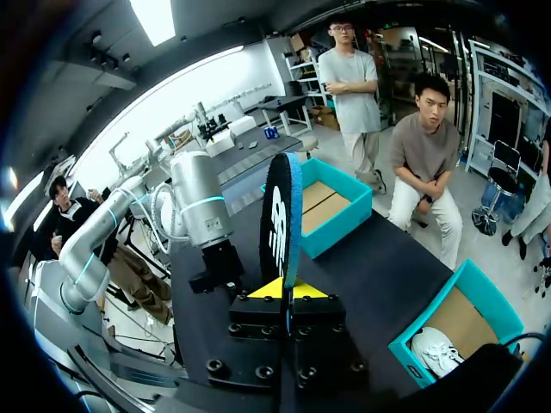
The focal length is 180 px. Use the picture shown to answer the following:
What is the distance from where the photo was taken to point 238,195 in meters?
1.376

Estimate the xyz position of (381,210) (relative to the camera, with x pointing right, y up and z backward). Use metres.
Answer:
(0.925, 0.014, -1.642)

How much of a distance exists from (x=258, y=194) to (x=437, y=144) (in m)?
1.066

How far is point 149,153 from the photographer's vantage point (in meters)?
1.105

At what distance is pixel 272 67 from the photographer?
12.104ft

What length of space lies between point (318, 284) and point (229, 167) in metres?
1.251

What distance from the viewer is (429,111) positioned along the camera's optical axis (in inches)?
21.44

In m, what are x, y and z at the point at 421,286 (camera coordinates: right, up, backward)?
(0.416, -0.234, -0.421)

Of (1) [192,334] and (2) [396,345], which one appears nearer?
(2) [396,345]

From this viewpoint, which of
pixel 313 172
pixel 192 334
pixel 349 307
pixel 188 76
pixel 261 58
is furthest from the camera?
pixel 261 58

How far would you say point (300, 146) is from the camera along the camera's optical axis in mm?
1421

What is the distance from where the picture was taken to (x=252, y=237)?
79.4cm

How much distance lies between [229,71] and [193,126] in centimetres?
165.6

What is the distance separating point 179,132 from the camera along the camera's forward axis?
3.426 meters

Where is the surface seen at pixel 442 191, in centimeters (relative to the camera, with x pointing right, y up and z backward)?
(96.6, 12.8, -82.7)

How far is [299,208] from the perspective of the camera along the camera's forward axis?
92 mm

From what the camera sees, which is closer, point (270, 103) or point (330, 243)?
point (330, 243)

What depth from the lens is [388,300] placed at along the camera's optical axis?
1.432 feet

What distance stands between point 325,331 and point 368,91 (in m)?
1.427

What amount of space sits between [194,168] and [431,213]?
1.859 m

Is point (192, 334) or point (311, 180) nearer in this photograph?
point (192, 334)

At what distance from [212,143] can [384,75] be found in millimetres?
3397

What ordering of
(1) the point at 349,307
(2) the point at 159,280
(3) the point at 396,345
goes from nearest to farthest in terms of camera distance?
(3) the point at 396,345 → (1) the point at 349,307 → (2) the point at 159,280
